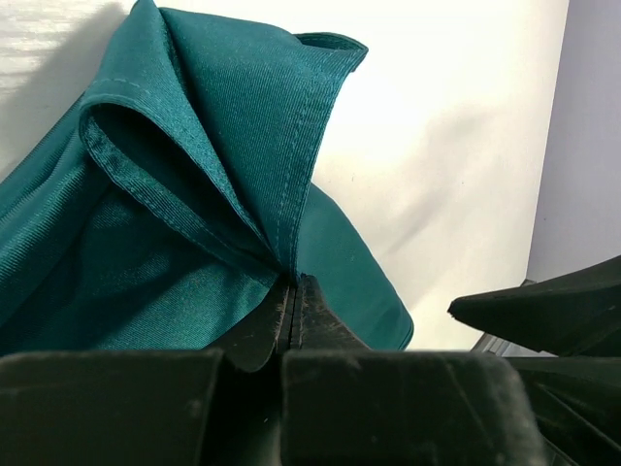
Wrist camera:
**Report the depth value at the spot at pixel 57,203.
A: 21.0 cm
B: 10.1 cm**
B

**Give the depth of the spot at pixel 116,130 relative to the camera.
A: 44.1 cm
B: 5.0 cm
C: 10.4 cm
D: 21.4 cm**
C

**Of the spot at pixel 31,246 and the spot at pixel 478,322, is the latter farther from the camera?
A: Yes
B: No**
A

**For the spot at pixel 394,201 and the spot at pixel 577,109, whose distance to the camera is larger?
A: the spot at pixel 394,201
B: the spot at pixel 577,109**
B

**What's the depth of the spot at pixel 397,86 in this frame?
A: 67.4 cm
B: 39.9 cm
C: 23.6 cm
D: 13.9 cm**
C

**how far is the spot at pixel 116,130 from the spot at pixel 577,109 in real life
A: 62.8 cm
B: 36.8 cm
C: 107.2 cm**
A

